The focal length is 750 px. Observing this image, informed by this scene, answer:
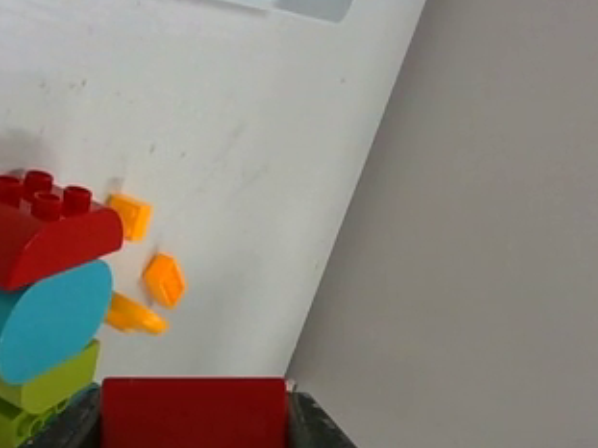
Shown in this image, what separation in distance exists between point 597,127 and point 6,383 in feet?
2.074

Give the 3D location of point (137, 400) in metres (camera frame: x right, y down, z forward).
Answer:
(-0.028, 0.030, 0.124)

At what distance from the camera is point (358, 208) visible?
80.1 centimetres

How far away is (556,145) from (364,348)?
275 millimetres

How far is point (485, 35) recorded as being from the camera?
0.761 m

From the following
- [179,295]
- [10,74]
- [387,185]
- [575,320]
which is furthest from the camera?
[387,185]

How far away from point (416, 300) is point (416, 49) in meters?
0.251

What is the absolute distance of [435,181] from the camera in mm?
777

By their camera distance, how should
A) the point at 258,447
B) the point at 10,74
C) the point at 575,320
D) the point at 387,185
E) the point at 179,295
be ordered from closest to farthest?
the point at 258,447 → the point at 10,74 → the point at 179,295 → the point at 575,320 → the point at 387,185

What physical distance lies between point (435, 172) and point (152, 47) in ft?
1.674

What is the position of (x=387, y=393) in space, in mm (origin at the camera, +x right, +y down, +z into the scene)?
(94, 181, 798)

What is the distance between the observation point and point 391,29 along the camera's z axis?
0.649 metres

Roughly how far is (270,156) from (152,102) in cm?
16.8

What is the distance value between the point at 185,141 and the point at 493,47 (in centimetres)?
47.8

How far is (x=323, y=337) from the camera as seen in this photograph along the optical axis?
0.817 meters

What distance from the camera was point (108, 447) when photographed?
0.120 m

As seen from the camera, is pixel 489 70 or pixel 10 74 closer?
pixel 10 74

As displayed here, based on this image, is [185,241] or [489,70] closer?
[185,241]

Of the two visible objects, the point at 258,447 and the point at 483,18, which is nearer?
the point at 258,447

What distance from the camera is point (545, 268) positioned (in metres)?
0.749

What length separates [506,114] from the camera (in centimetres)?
75.6

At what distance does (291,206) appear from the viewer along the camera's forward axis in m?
0.570

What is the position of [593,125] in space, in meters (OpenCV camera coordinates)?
(0.271, -0.088, 0.734)
